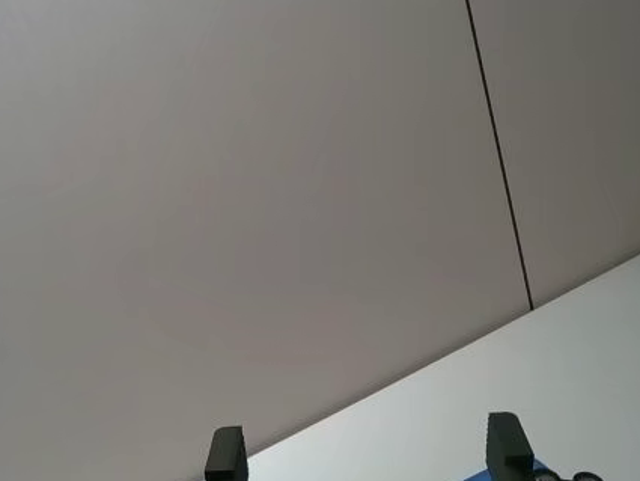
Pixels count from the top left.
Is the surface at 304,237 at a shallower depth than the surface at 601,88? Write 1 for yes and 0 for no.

1

